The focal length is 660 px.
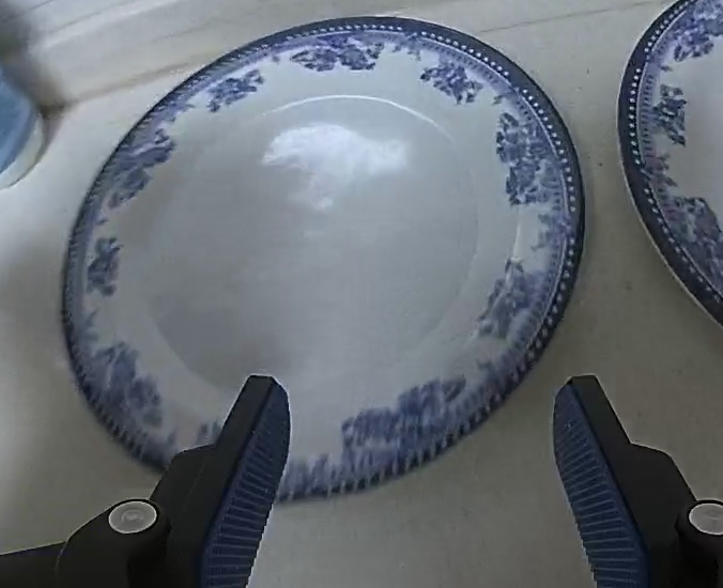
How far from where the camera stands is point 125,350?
25.2 cm

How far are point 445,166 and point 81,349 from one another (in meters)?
0.166

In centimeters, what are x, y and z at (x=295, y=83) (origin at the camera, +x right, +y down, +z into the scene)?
(-3.2, -9.7, 29.7)

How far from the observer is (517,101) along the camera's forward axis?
9.82 inches

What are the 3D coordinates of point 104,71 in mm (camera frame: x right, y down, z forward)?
(-146, -120, 333)

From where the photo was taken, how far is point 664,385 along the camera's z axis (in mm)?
198

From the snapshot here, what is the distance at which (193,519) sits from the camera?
0.084 m

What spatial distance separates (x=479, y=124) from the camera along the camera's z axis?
0.256 m

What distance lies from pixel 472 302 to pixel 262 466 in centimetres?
13.6

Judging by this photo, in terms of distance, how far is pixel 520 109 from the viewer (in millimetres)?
247

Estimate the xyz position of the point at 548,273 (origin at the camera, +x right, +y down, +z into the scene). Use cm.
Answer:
(6.3, -0.6, 21.6)

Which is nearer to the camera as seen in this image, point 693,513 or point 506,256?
point 693,513

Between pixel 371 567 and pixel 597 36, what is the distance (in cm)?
23.9

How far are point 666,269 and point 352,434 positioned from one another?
0.122 meters

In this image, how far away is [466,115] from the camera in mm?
260

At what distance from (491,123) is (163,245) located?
0.491ft

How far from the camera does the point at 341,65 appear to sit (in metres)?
0.290

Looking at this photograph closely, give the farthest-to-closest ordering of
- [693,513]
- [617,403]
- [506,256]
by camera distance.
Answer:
[506,256], [617,403], [693,513]

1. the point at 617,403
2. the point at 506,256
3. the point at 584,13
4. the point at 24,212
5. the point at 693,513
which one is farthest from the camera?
the point at 24,212

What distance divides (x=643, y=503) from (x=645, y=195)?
0.160 m

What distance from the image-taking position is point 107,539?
0.254 feet

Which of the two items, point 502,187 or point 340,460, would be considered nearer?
point 340,460

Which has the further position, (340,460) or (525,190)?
(525,190)
